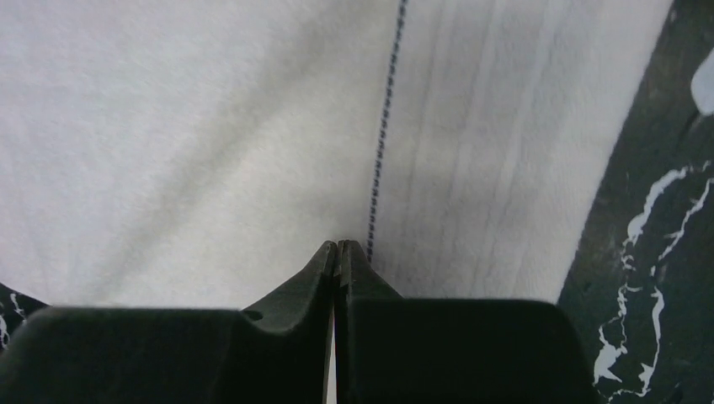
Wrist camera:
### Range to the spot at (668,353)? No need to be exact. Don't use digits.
twelve centimetres

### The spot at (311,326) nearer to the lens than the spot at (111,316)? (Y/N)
N

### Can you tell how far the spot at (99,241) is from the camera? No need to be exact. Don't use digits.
twenty-one centimetres

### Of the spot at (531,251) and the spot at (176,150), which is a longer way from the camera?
the spot at (176,150)

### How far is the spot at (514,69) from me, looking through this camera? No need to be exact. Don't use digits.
eleven centimetres

